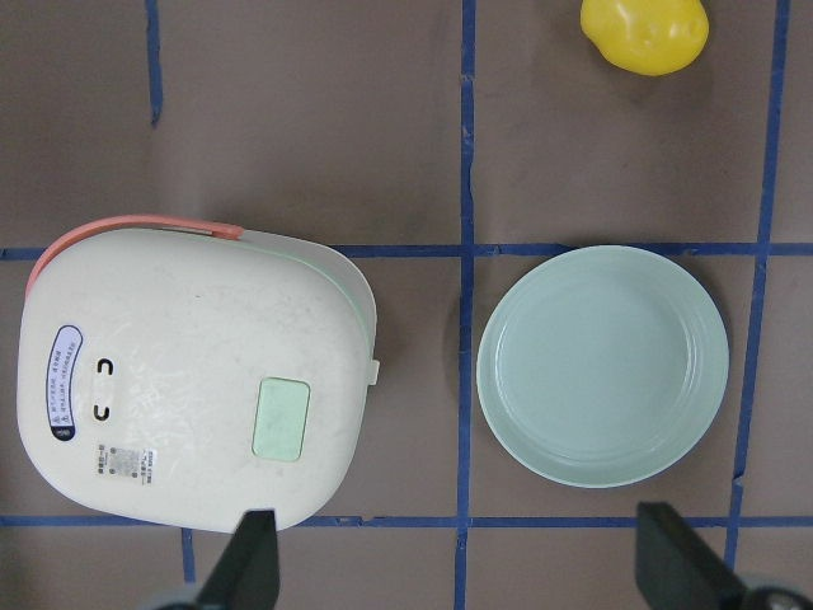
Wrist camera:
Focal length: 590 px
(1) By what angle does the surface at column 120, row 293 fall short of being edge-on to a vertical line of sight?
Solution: 81 degrees.
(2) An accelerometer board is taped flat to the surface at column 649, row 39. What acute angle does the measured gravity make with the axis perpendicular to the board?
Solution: 25 degrees.
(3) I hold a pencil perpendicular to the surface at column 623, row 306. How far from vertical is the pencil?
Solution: 3 degrees.
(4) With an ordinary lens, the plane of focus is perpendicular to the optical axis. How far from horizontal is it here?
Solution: 10 degrees.
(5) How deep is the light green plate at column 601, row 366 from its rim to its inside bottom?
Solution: 0.013 m.
